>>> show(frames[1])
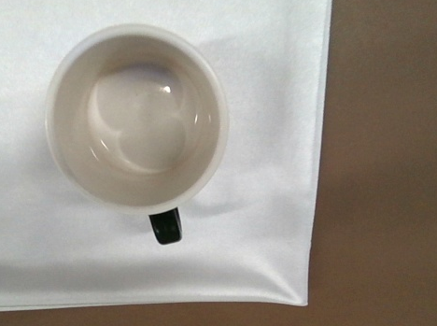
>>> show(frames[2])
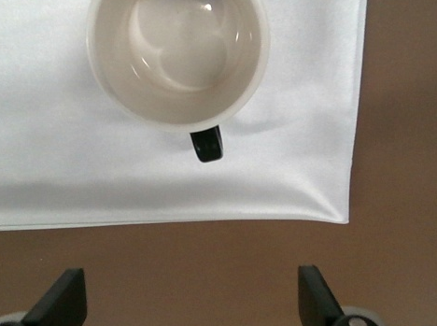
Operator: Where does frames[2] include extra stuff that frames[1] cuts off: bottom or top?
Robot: bottom
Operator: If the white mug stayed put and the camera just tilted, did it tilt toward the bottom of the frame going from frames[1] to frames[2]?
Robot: yes
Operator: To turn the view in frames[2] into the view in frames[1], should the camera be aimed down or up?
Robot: up
